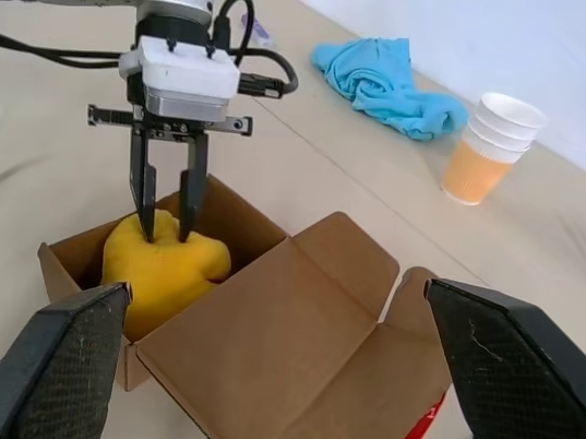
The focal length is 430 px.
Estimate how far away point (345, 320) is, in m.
0.281
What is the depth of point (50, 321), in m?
0.071
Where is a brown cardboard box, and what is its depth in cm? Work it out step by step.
Location: (308, 392)
Endpoints: (191, 306), (410, 429)
Apparent size = sqrt((410 - 191)^2 + (429 - 306)^2) = 251 px
Physical size: about 13.7 cm
Distance = focal length * physical size / apparent size = 430 * 13.7 / 251 = 23.5 cm
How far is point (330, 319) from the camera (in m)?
0.277
